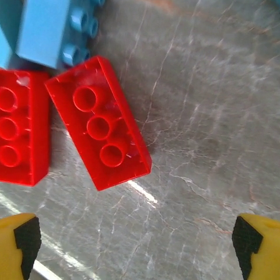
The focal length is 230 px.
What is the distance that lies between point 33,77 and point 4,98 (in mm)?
22

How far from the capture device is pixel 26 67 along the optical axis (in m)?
0.117

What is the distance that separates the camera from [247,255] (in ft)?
0.274

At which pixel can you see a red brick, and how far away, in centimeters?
(98,130), 12.1 centimeters

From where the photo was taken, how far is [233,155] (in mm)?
135

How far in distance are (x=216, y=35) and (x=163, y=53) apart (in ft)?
0.095

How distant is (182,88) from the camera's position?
5.06 inches

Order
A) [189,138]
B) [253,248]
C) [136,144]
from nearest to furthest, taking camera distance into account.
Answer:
1. [253,248]
2. [136,144]
3. [189,138]

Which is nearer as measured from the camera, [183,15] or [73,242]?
[183,15]

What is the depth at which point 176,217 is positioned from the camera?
0.150m

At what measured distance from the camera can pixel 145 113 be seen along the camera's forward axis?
0.134m

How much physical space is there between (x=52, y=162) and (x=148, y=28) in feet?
0.330

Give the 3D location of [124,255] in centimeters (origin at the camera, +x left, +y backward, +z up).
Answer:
(1.1, -16.2, -8.2)

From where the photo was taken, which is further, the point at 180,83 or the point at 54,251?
the point at 54,251

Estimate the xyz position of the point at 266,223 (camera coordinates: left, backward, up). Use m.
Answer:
(-0.045, -0.081, -0.029)

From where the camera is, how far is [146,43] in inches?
4.89

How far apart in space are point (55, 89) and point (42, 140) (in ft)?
0.109

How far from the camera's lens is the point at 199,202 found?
145 millimetres
